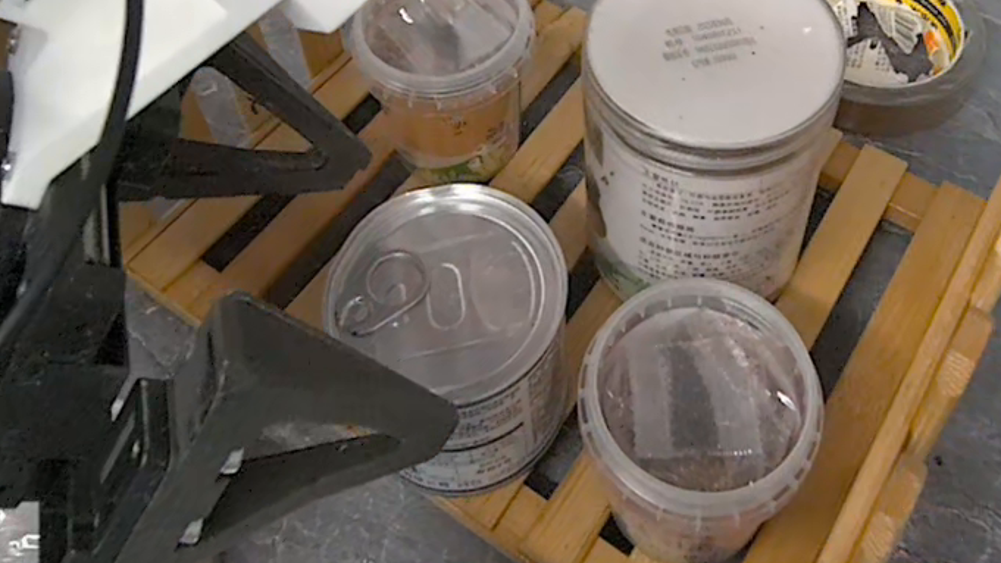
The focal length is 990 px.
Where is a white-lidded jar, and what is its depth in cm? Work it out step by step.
Pixel: (700, 397)
Edge pixels: (597, 458), (815, 374)
Size in pixels = √((815 - 597)² + (458 - 374)²) = 234 px
True size ≈ 6.8 cm
Depth = focal length · true size / size in pixels = 990 · 6.8 / 234 = 28.8 cm
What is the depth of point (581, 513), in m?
0.330
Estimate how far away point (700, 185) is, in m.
0.311
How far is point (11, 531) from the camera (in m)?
0.287
